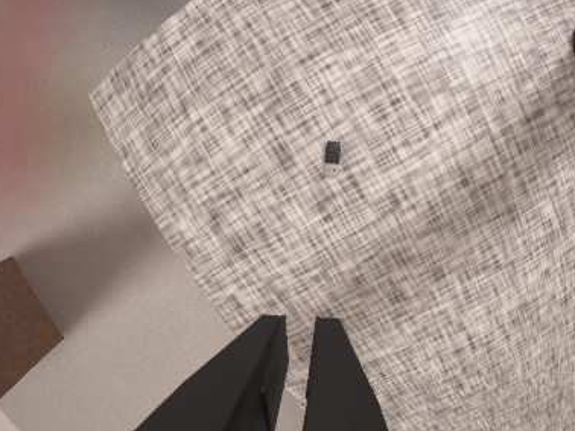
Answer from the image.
What distance separates the USB stick seen at (332, 159) from the camera? I need it in inches.
11.6 inches.
distance from the point at (406, 9) to the USB stick seen at (332, 159)? I need it in inches.
6.6 inches.
Compared with the point at (300, 334), is the point at (346, 136) closer to the camera?
Yes.
distance from camera to the point at (406, 9)? I need it in inches.
9.8 inches.
Less than 30 inches from the camera: is that where the point at (292, 113) is?
Yes.
What's the z-distance of the point at (67, 290) from the camera? I need it in inches.
49.7 inches.
Please tell me the depth of the point at (355, 15) as seen from the camera. I need it in inches.
10.3 inches.
What's the camera's distance to the point at (209, 73)? I need it in inches.
11.8 inches.
